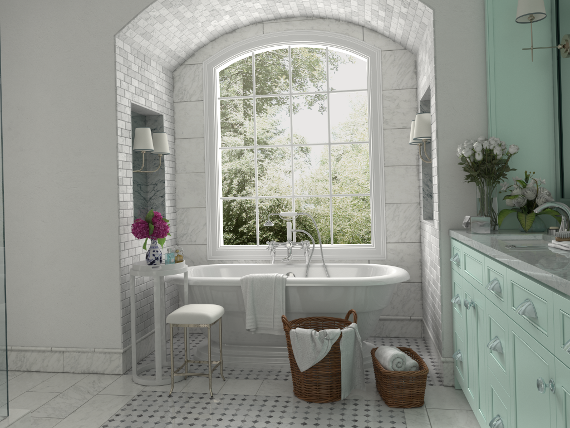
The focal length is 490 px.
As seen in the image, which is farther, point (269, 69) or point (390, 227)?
point (269, 69)

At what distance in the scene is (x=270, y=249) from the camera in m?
4.86

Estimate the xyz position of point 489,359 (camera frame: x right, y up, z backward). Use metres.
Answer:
(1.04, -0.84, -2.50)

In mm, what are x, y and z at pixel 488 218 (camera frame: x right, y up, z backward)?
(1297, -159, -3143)

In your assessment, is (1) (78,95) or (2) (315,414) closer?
(2) (315,414)

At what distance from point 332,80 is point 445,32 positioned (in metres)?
6.53

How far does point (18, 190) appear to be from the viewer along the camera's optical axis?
4145mm

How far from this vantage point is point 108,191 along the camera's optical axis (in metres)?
4.01

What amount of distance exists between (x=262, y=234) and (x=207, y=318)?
676 centimetres

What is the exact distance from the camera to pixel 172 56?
4912 millimetres

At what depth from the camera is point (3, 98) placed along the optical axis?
164 inches

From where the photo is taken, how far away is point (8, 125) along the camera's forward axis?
416 centimetres

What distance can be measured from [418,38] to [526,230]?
2.08 m

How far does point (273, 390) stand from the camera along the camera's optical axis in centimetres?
360

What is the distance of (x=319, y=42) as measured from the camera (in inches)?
195

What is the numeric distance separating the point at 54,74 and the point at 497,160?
3.50m

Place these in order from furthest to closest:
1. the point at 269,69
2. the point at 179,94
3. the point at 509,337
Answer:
the point at 269,69, the point at 179,94, the point at 509,337

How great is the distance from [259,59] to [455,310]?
792 cm

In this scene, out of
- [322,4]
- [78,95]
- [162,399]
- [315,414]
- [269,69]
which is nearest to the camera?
[315,414]

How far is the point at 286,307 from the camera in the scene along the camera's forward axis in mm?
3965

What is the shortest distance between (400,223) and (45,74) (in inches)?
136

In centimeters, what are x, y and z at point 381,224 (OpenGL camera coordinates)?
(95, -31, -485)

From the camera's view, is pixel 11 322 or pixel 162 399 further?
pixel 11 322
